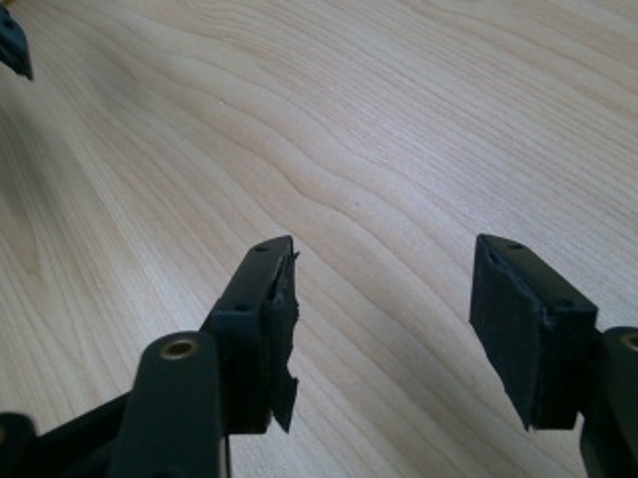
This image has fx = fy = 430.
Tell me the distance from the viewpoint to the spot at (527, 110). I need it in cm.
16.7
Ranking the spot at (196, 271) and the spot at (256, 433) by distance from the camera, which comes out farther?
spot at (196, 271)
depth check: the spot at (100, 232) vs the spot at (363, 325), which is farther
spot at (100, 232)
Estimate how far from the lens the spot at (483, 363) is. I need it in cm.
13.3
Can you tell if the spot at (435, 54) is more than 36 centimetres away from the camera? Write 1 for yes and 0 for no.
0
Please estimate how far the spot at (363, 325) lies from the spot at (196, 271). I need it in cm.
7.1
